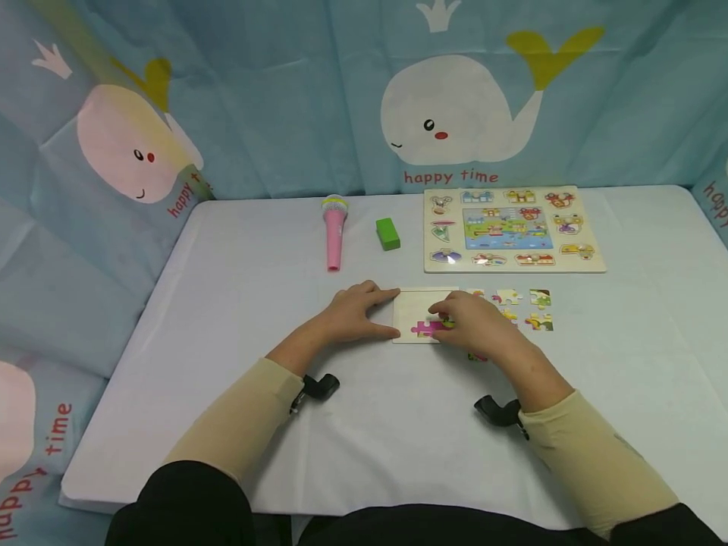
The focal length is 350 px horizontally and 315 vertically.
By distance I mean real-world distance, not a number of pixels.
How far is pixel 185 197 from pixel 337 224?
347 millimetres

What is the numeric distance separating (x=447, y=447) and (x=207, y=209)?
69.0 cm

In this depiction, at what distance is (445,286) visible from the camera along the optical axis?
0.595m

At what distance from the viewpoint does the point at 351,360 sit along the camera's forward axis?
1.768 ft

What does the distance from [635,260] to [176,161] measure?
884mm

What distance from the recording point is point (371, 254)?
657mm

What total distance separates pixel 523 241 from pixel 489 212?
0.310 feet

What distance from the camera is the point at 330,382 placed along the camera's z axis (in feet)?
1.656

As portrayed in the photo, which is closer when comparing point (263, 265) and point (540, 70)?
point (540, 70)

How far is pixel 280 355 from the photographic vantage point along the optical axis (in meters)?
0.460

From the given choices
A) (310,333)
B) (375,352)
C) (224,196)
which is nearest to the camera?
(310,333)

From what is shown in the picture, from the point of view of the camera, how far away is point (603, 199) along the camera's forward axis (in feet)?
2.160

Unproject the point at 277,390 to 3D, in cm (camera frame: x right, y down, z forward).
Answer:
(-10.2, 15.5, 42.4)

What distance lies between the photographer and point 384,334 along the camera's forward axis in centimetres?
54.1

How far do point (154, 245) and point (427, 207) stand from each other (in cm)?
53.1

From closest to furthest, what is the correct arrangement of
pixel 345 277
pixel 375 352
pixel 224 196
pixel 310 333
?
pixel 310 333 < pixel 375 352 < pixel 345 277 < pixel 224 196

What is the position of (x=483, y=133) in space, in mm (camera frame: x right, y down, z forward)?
(204, -266, 595)

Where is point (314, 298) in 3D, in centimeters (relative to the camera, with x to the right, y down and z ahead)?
(-8.6, 5.0, 62.3)

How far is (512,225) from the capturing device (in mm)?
649

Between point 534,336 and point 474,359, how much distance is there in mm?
103

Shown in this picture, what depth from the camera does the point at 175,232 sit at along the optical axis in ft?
2.441

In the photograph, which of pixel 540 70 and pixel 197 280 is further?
pixel 197 280

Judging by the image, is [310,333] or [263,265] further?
[263,265]
